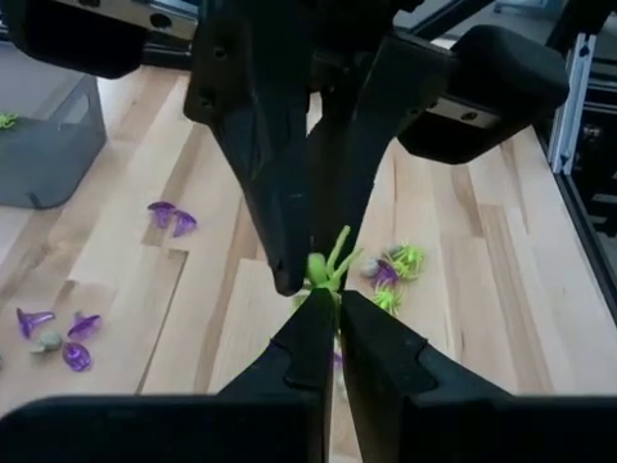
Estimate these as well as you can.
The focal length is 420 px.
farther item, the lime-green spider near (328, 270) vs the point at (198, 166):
the point at (198, 166)
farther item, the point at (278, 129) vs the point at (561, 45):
the point at (561, 45)
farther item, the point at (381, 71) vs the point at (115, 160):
the point at (115, 160)
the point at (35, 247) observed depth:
338 millimeters
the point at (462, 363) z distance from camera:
312 millimeters
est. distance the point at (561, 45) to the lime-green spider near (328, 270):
498 millimeters
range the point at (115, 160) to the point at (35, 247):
118 millimeters
